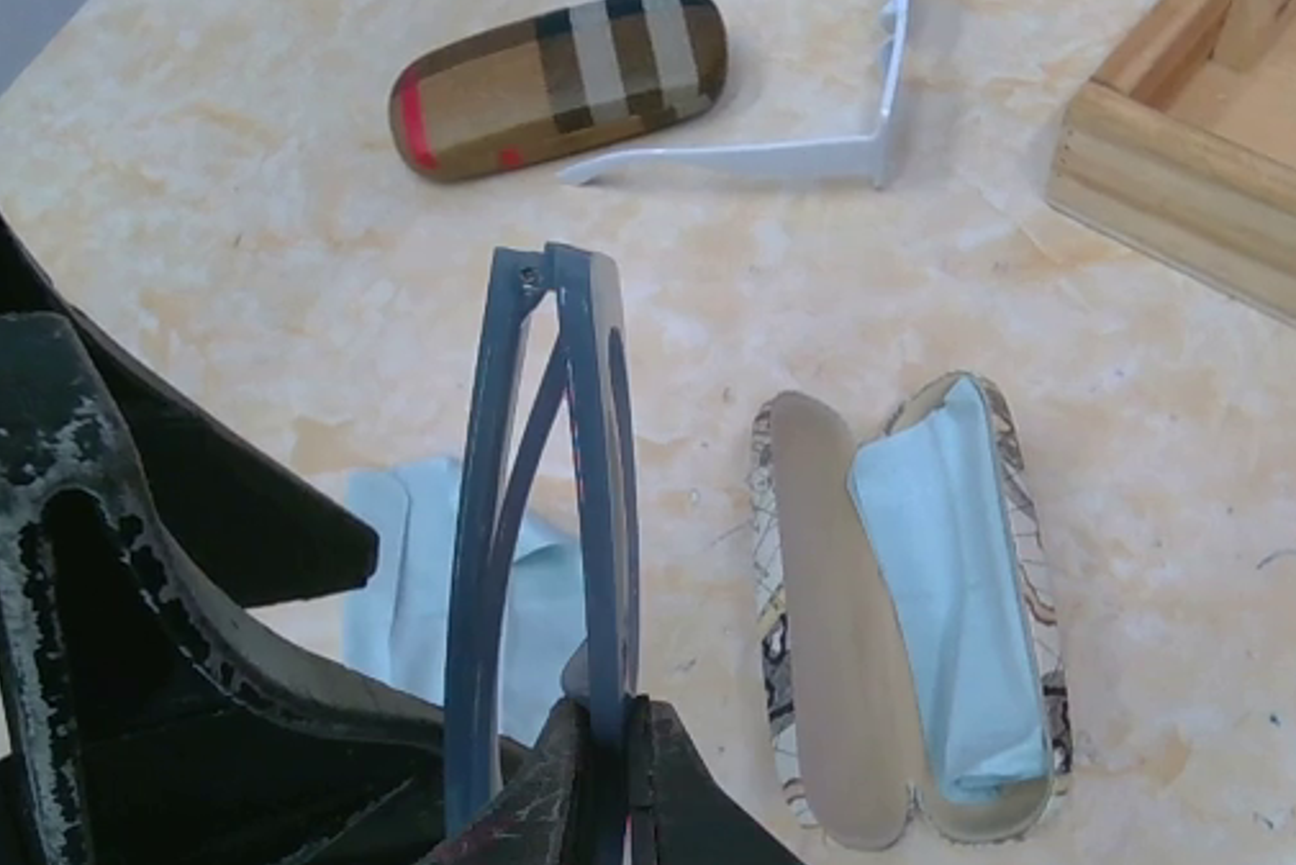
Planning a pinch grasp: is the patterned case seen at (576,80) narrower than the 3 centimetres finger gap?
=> No
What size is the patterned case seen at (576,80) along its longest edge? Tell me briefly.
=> 15.5 centimetres or so.
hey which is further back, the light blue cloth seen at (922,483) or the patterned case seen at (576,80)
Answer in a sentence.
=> The patterned case is the more distant one.
